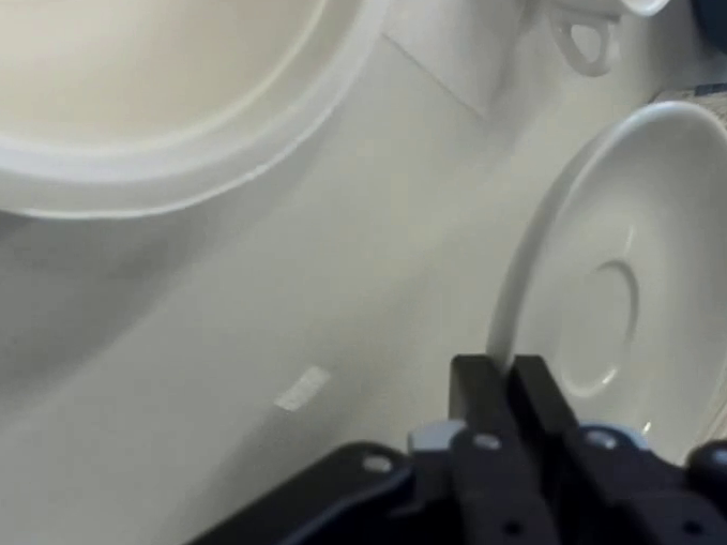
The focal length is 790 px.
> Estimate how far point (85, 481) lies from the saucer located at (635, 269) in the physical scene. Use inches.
Close to 6.1 in.
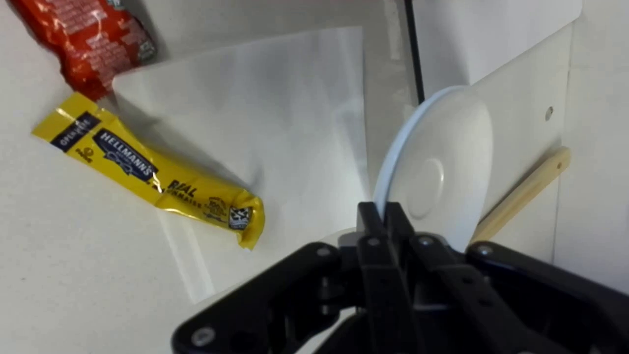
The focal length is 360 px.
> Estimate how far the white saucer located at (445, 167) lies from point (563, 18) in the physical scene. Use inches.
Close to 7.6 in.
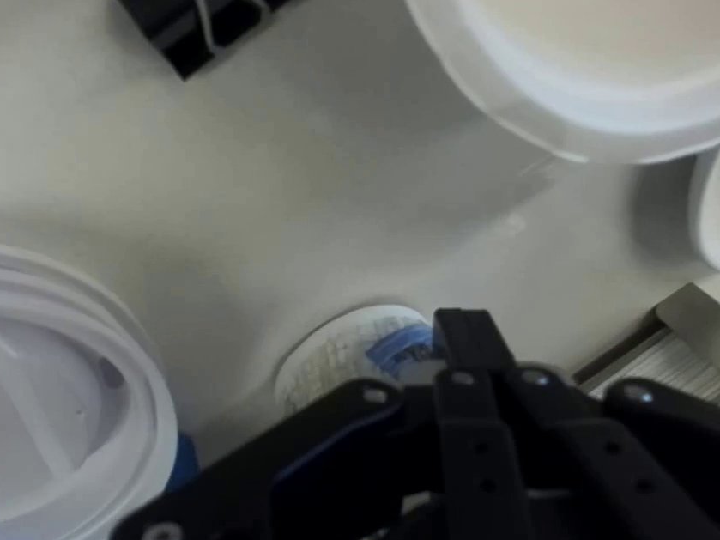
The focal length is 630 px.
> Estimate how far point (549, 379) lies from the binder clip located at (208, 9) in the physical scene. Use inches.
Close to 3.9 in.
